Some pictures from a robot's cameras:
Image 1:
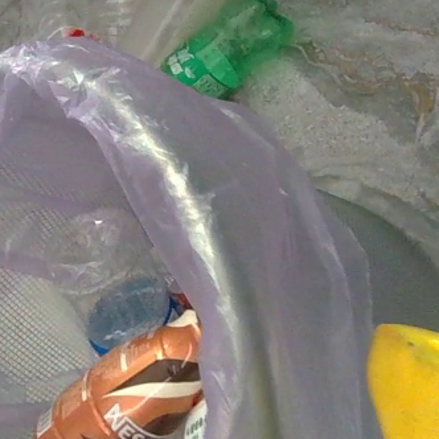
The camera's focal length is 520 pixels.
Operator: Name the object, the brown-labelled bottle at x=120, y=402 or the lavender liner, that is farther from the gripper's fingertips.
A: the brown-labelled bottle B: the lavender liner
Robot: A
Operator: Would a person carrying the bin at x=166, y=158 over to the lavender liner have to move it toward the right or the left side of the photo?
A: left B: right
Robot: B
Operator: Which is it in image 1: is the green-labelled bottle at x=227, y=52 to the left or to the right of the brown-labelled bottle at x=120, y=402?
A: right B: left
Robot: A
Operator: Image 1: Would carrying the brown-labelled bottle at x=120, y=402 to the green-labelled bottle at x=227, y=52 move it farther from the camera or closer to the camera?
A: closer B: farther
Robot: B
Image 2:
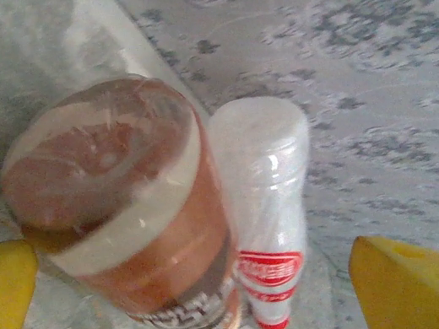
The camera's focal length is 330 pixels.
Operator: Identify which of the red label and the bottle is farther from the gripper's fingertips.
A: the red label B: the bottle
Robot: A
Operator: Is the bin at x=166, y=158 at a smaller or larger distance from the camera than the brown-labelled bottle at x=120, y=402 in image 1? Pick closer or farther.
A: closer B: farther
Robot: A
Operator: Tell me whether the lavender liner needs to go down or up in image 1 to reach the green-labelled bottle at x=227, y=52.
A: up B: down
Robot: A
